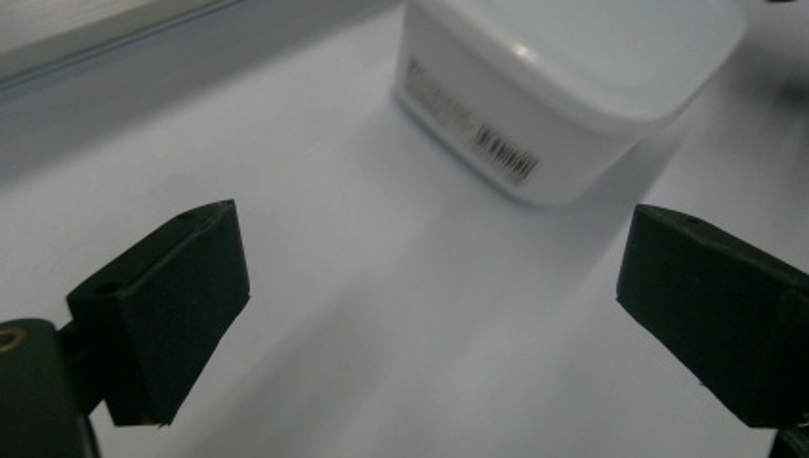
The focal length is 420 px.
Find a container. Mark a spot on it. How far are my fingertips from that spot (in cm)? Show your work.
Where the fingertips would meet: pixel (441, 236), depth: about 11.2 cm
Container: pixel (542, 81), depth: about 12.9 cm
Ahead = object depth - fingertip depth = 12.9 - 11.2 = 1.7 cm
Right of the fingertips: about 3.3 cm
Down from the fingertips: about -4.8 cm
Distance = sqrt(ahead^2 + right^2 + down^2) = sqrt(1.7^2 + 3.3^2 + (-4.8)^2) = 6.1 cm
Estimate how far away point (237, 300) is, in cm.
9.0
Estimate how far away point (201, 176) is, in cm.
16.1
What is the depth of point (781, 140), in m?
0.246
